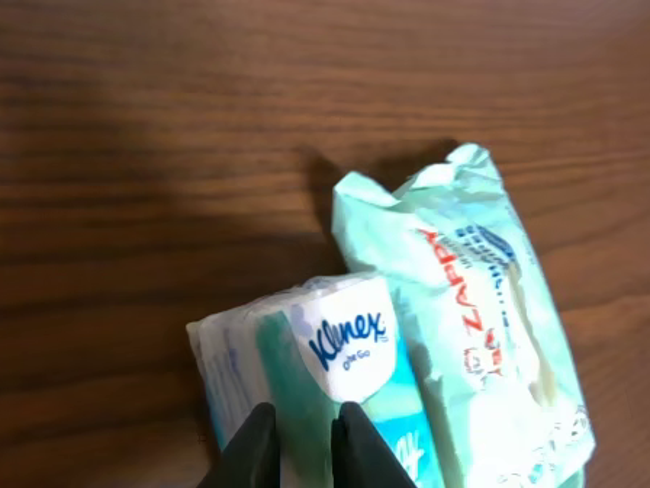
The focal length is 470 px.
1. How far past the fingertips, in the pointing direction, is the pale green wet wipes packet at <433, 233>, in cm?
5.2 cm or so.
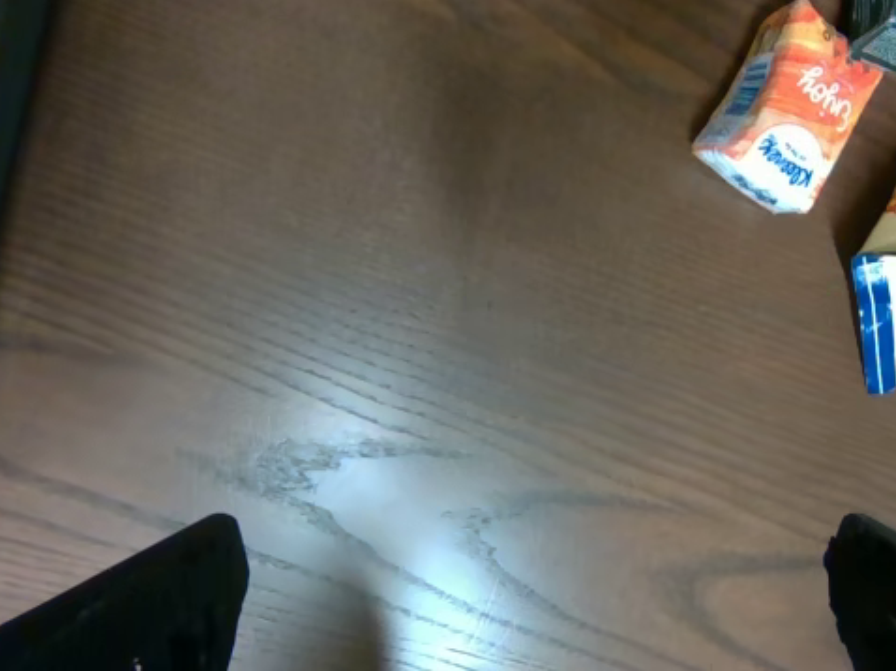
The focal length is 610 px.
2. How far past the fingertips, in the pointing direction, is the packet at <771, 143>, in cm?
18.4 cm or so.
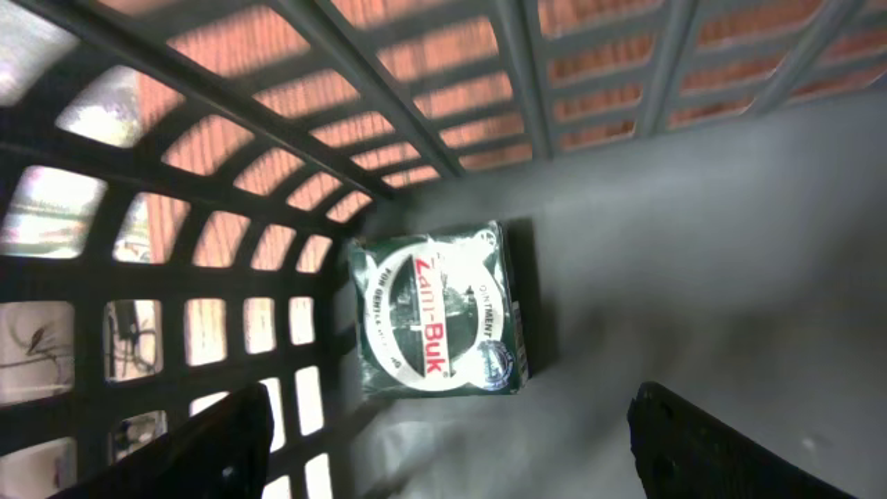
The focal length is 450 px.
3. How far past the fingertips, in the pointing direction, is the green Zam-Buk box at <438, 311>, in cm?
7.2 cm or so.
